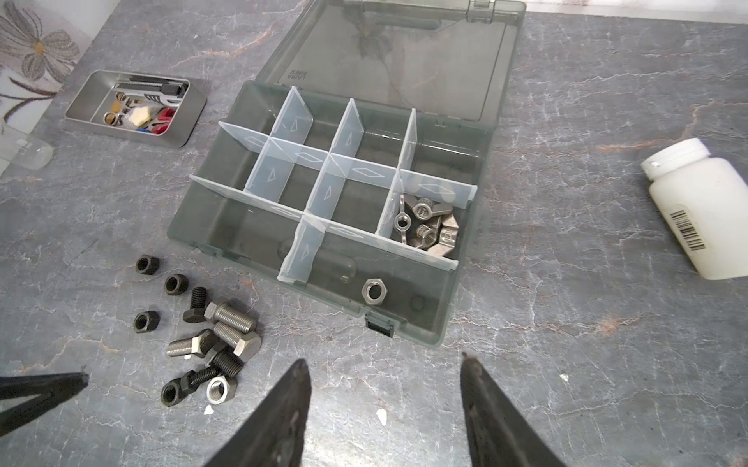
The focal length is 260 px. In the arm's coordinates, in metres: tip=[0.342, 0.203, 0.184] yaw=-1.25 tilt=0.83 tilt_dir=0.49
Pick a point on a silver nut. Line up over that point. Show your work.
Silver nut: at (375, 291)
Spot straight below the gripper: (413, 348)
Gap right in the picture ≈ -0.035 m
Gap up in the picture ≈ 0.050 m
Picture right, in the arm's axes = (cos(yaw), sin(yaw)) = (cos(-1.25), sin(-1.25)) = (0.315, -0.949)
Picture up, in the arm's axes = (-sin(yaw), cos(yaw)) = (0.949, 0.315)
Move = gap right × picture right + gap up × picture up = -0.035 × (0.315, -0.949) + 0.050 × (0.949, 0.315) = (0.036, 0.049) m
Target = tip + move = (0.342, 0.203) + (0.036, 0.049) = (0.378, 0.252) m
Length of the move = √(0.036² + 0.049²) = 0.061 m
Lined up to begin with (within 0.02 m)? 0.061 ≥ 0.02, so no
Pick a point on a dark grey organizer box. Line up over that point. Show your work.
Dark grey organizer box: at (418, 302)
Spot straight below the gripper: (413, 348)
Gap right in the picture ≈ 0.007 m
Gap up in the picture ≈ 0.040 m
Picture right, in the arm's axes = (cos(yaw), sin(yaw)) = (cos(-1.25), sin(-1.25)) = (0.315, -0.949)
Picture up, in the arm's axes = (-sin(yaw), cos(yaw)) = (0.949, 0.315)
Move = gap right × picture right + gap up × picture up = 0.007 × (0.315, -0.949) + 0.040 × (0.949, 0.315) = (0.040, 0.006) m
Target = tip + move = (0.342, 0.203) + (0.040, 0.006) = (0.382, 0.209) m
Length of the move = √(0.040² + 0.006²) = 0.040 m
Lined up to begin with (within 0.02 m)? 0.040 ≥ 0.02, so no
